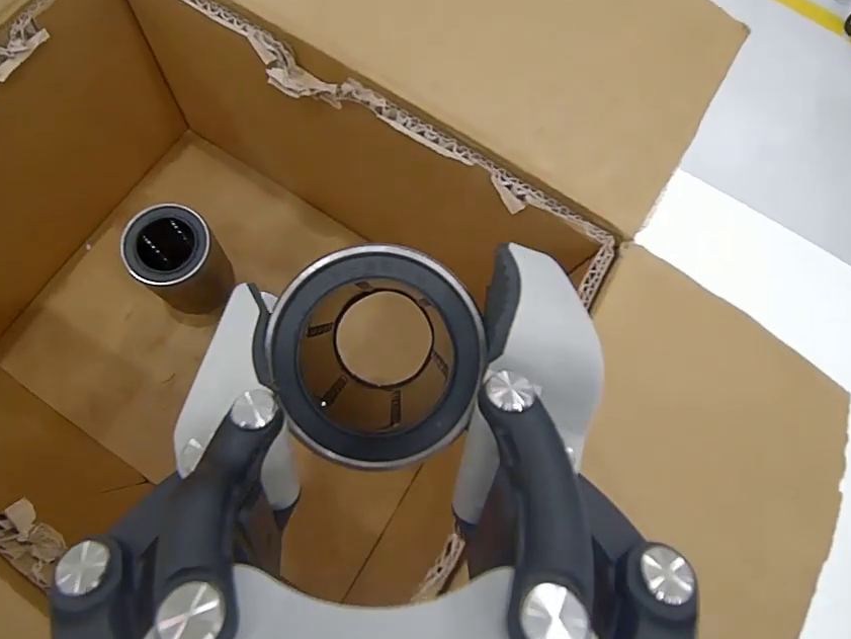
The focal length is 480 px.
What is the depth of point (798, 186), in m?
1.215
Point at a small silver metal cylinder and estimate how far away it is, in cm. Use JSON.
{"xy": [170, 249], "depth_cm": 30.2}
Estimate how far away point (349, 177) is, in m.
0.293
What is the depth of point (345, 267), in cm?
10.6
